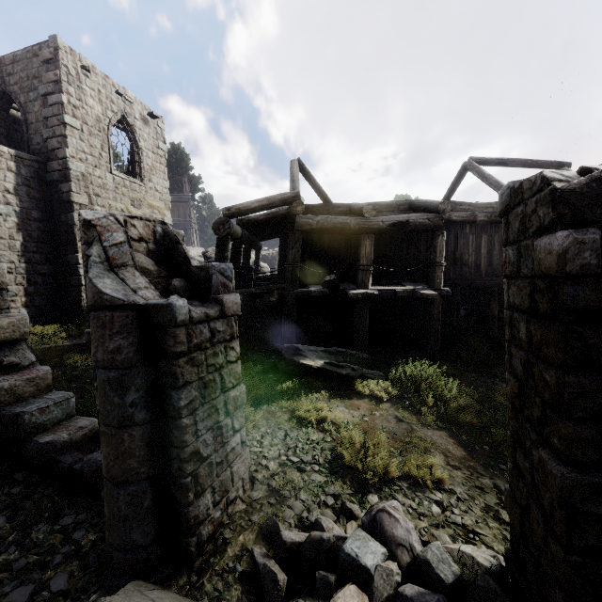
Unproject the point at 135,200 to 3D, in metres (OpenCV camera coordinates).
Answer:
(-8.27, -5.02, 15.09)

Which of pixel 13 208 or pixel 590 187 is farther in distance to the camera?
pixel 13 208

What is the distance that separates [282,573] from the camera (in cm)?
312

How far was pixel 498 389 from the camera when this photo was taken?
8.20 meters

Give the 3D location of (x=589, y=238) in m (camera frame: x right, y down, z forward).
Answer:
(1.88, -0.41, 1.97)

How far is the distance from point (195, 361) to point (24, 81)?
16.2m

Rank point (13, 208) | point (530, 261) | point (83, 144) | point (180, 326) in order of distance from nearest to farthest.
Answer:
point (530, 261) < point (180, 326) < point (13, 208) < point (83, 144)

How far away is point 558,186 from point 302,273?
9674 millimetres

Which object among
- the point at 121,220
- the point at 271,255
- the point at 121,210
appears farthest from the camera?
the point at 271,255

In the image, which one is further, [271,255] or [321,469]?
[271,255]

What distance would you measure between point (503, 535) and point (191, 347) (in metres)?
4.84

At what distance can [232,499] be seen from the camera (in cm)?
409

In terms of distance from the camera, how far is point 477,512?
4.42m

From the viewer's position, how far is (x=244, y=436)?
4438 millimetres

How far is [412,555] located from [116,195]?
53.7ft

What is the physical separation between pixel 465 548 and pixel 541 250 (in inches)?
135

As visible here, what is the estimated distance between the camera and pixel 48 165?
473 inches

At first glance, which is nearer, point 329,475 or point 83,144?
point 329,475

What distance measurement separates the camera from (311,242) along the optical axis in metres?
11.5

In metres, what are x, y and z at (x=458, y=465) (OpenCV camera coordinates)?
(2.82, 2.94, 5.38)

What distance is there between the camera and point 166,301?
3186 millimetres

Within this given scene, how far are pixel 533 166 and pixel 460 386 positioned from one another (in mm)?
14303

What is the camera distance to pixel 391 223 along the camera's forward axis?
9219 millimetres
